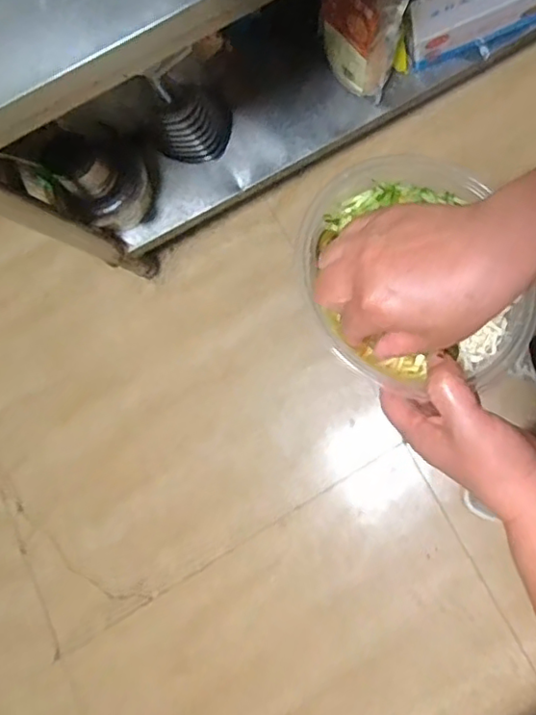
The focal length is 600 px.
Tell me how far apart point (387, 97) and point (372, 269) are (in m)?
1.139

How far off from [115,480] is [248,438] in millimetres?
306

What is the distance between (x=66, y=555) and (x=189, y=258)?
692 mm

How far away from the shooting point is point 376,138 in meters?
1.378

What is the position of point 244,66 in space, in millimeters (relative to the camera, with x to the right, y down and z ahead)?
(-48, -613, 1183)

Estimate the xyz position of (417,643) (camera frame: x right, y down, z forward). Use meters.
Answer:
(0.329, 0.567, 1.367)

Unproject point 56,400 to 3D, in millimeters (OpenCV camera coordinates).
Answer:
(-462, 66, 1549)

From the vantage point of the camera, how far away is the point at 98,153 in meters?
1.254

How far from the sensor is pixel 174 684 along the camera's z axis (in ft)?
4.854

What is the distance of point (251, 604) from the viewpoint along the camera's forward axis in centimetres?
146.6

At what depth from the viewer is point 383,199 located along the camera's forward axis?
0.404 metres

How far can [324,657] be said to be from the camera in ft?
4.689

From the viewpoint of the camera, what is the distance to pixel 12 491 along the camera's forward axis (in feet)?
5.132

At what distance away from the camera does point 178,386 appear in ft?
4.915

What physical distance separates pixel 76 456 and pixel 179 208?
0.609 metres

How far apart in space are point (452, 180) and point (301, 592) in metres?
1.015

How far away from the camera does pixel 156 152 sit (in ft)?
4.247

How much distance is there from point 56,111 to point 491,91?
1060 mm
